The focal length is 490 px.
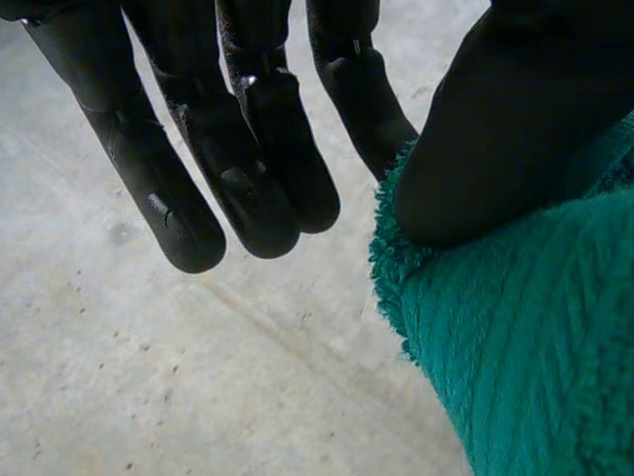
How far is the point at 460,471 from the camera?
62.0 centimetres

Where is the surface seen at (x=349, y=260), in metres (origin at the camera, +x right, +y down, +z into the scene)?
(0.053, 0.037, 0.792)

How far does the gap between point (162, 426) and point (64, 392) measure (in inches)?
6.65

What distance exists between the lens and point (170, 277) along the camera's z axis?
0.805 m

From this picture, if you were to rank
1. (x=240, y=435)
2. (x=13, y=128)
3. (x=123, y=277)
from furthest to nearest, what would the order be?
(x=13, y=128) > (x=123, y=277) > (x=240, y=435)

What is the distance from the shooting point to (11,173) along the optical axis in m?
0.957

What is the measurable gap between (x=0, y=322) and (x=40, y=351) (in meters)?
0.097

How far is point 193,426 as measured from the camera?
68.2cm

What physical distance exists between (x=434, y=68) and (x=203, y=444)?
80.7 centimetres

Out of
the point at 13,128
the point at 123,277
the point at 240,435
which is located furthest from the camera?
the point at 13,128

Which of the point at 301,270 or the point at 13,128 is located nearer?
the point at 301,270

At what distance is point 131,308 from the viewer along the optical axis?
784 millimetres

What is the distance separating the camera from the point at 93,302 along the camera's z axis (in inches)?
31.39

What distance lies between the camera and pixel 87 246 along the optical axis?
854 millimetres

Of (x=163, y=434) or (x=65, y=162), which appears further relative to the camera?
(x=65, y=162)

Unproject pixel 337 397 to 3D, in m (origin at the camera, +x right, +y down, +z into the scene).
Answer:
(0.029, 0.227, 0.684)

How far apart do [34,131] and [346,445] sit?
87.3cm

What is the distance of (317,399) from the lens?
2.244 ft

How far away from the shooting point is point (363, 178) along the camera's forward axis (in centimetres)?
87.4

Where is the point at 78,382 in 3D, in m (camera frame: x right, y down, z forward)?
(-0.361, 0.219, 0.731)

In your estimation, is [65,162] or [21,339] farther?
[65,162]

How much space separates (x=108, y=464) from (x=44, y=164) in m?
0.596

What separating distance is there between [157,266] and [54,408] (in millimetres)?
261
